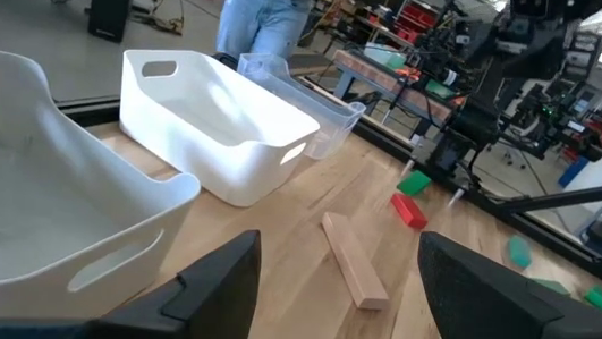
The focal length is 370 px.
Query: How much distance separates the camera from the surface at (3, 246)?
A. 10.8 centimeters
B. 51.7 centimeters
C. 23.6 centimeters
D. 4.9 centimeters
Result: C. 23.6 centimeters
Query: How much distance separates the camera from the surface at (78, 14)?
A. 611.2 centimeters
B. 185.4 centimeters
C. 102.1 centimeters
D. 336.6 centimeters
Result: D. 336.6 centimeters
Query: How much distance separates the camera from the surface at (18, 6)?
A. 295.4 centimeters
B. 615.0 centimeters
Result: A. 295.4 centimeters
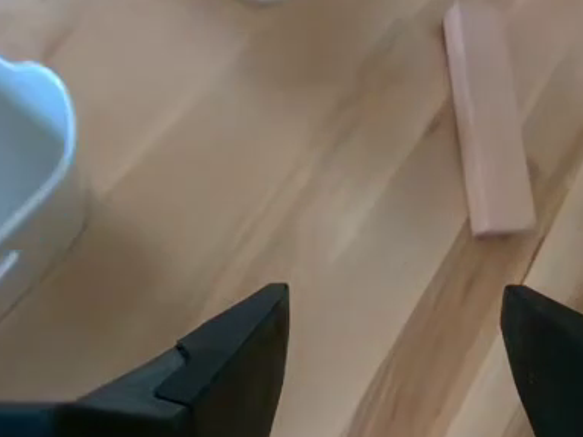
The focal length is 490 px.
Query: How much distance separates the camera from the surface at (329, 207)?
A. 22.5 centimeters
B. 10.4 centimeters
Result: A. 22.5 centimeters
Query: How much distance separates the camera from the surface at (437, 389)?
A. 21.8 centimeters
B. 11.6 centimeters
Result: A. 21.8 centimeters
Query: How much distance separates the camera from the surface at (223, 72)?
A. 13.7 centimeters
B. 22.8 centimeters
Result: B. 22.8 centimeters
